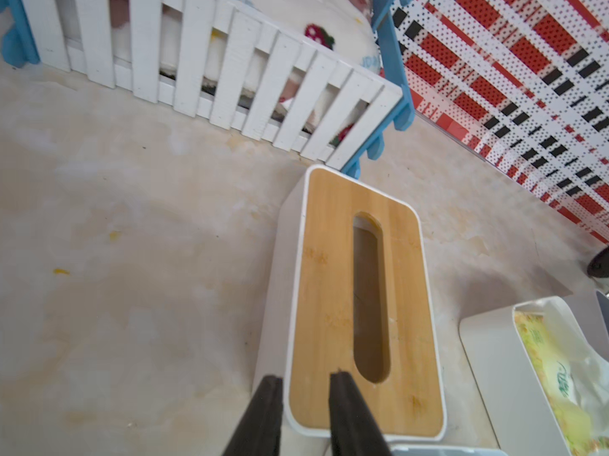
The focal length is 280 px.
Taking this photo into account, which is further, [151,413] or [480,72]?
[480,72]

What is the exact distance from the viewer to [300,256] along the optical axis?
189 mm

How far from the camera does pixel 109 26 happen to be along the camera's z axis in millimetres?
198

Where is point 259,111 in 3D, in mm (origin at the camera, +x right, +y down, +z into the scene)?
(-41, -98, 258)

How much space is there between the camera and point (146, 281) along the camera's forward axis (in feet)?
0.629

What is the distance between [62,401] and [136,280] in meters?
0.068

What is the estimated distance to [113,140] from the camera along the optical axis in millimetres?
222

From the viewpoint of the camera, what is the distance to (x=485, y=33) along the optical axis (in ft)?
1.418

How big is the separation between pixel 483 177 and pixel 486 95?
13.6cm

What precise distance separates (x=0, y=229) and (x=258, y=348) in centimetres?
17.2

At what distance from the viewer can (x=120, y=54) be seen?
0.729 feet

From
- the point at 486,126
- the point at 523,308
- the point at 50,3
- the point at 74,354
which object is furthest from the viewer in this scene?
the point at 486,126

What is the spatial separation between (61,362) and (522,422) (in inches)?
14.48

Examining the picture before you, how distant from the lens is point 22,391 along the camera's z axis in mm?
145

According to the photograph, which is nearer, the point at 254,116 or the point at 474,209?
the point at 254,116

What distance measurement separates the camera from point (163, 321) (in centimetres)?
18.6

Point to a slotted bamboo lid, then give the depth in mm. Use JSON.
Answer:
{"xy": [328, 287], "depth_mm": 190}

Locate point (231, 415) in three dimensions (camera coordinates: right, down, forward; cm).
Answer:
(-4.7, 11.3, 18.3)
